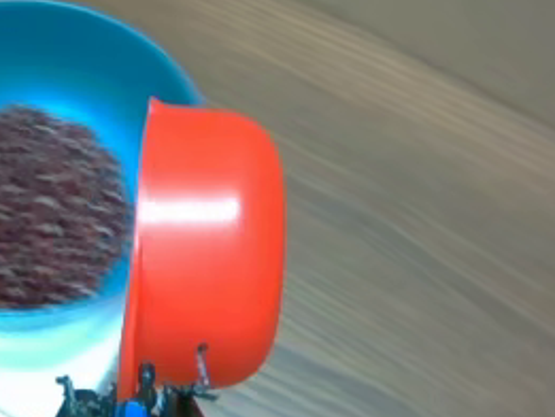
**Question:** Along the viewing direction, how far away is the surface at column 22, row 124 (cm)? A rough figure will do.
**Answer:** About 35 cm from the camera.

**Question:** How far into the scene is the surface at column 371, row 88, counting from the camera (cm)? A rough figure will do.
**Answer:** 51 cm, roughly.

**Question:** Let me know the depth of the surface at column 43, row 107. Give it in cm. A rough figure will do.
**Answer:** It's 36 cm away.

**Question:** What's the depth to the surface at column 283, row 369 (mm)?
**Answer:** Approximately 383 mm.

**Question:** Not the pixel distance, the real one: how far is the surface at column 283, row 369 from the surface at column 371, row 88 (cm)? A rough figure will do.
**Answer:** Somewhere around 22 cm.

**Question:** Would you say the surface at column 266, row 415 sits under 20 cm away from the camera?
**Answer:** no

